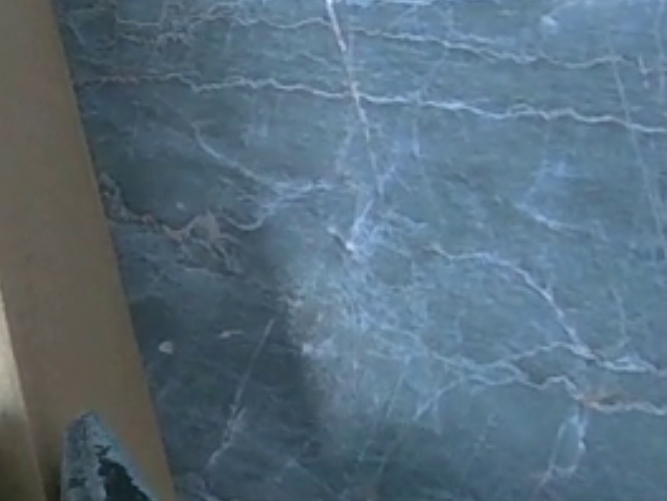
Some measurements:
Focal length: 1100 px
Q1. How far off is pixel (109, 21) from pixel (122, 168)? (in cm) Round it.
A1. approximately 3 centimetres

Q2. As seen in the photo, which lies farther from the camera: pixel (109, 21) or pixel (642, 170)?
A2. pixel (109, 21)

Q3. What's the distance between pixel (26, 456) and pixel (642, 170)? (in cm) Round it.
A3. approximately 10 centimetres

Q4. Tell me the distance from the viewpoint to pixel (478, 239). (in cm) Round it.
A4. approximately 19 centimetres

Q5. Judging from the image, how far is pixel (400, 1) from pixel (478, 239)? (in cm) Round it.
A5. approximately 4 centimetres

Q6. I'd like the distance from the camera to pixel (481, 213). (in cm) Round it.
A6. approximately 19 centimetres

